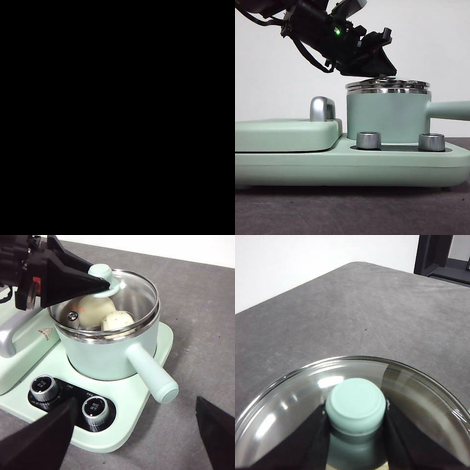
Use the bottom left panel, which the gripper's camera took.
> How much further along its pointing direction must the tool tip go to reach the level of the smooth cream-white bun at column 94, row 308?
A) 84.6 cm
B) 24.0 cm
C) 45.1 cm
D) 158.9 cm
B)
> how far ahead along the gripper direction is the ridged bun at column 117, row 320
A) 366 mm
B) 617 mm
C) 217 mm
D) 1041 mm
C)
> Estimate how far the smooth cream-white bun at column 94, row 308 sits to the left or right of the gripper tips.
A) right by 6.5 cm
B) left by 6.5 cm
B)
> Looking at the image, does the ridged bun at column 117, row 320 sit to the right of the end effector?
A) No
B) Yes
A)
